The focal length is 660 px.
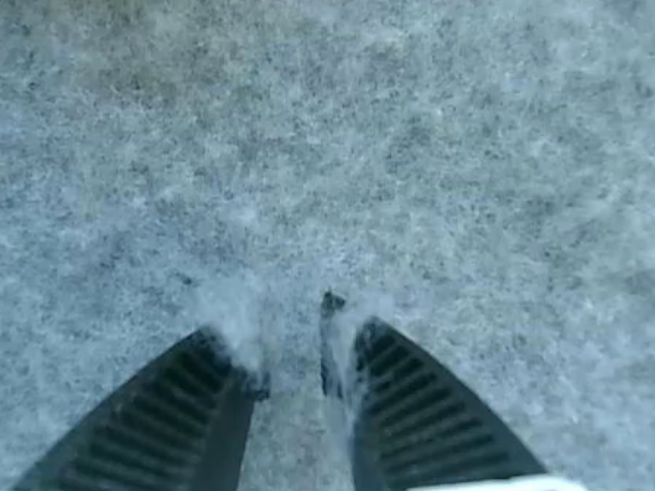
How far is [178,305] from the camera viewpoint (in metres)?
0.136

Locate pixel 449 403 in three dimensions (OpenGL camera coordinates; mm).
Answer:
(17, -22, -93)

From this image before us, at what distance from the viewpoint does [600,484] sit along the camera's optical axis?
0.133 metres

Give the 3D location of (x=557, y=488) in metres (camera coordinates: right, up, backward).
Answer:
(0.025, -0.027, -0.075)

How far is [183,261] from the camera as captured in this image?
0.445 feet

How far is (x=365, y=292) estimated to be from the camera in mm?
134

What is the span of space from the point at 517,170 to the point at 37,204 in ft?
0.324

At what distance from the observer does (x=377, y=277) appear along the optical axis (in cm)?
13.4

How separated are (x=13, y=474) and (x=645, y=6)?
0.521ft

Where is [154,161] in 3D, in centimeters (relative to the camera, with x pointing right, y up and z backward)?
(-3.6, 1.7, -13.5)

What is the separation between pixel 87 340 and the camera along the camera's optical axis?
136mm

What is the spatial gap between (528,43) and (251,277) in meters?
0.072

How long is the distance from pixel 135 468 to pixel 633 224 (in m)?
0.101

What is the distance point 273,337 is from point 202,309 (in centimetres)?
1.6

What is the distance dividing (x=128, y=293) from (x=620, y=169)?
3.99 inches

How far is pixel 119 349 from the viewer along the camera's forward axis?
13.6cm

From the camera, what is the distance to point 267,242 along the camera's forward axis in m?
0.135

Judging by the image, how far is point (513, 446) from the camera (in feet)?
0.280

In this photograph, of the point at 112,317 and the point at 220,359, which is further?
the point at 112,317
